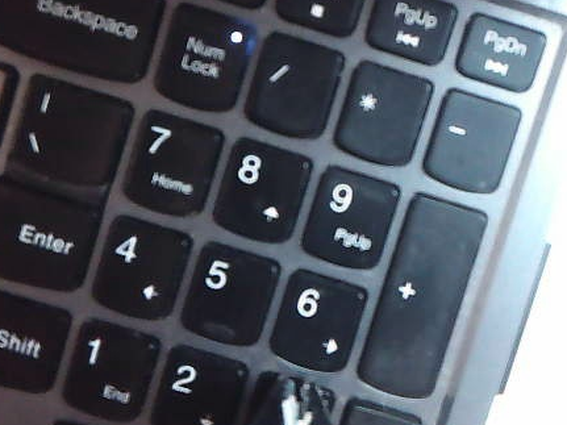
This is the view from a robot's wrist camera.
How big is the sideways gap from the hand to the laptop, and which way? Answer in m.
left: 0.010

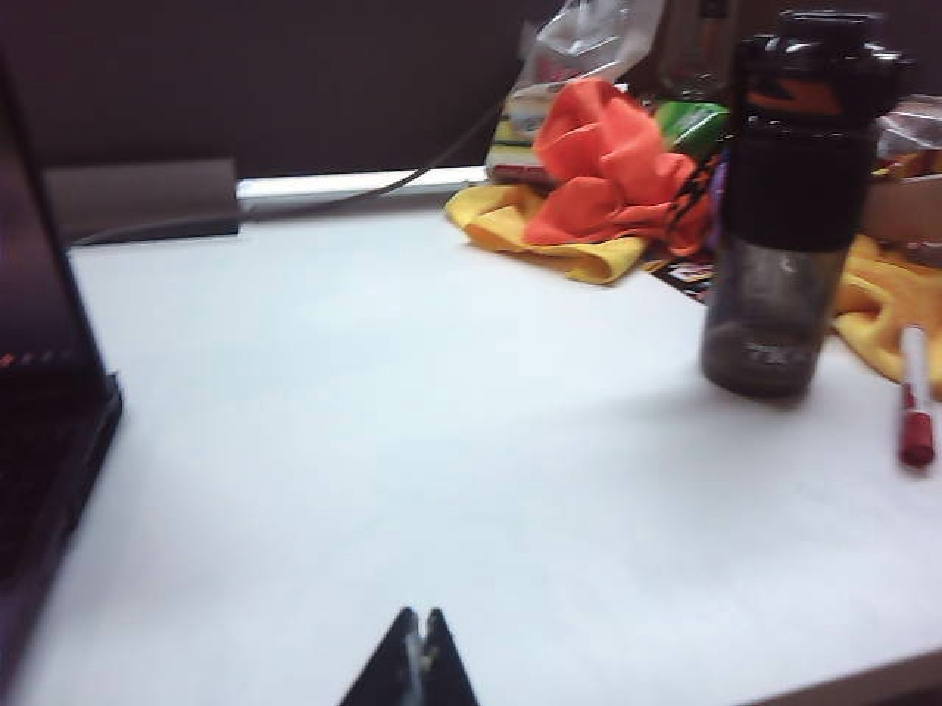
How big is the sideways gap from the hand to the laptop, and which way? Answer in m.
left: 0.221

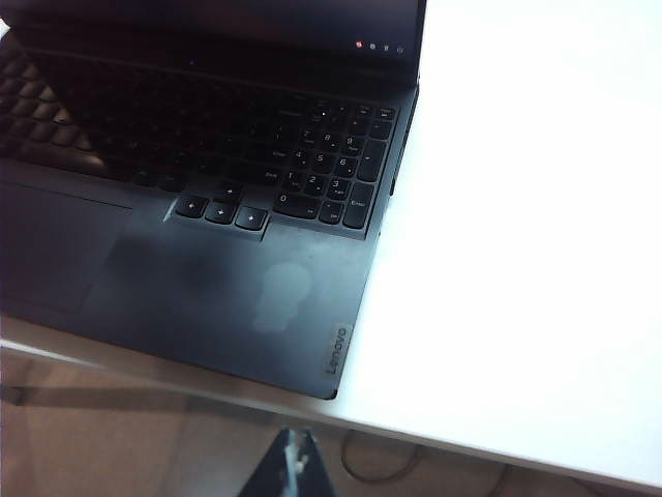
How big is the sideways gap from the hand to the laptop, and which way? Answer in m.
left: 0.091

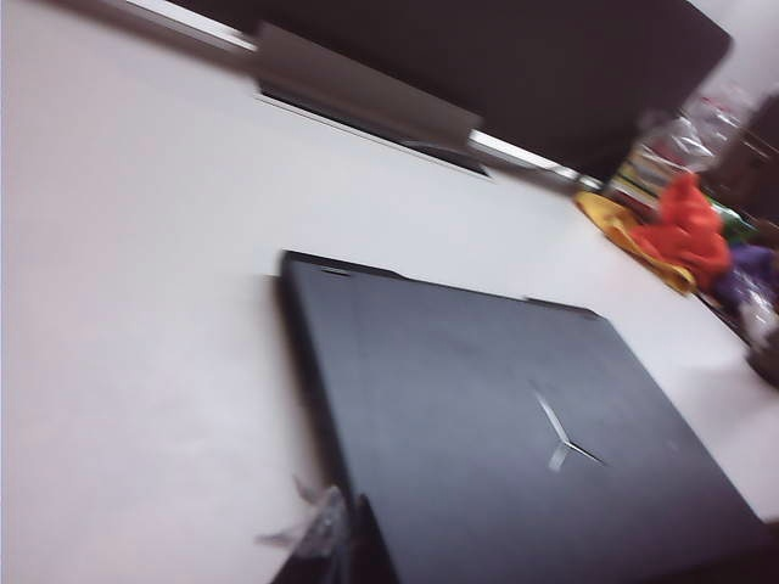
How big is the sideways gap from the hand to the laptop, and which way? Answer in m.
right: 0.083

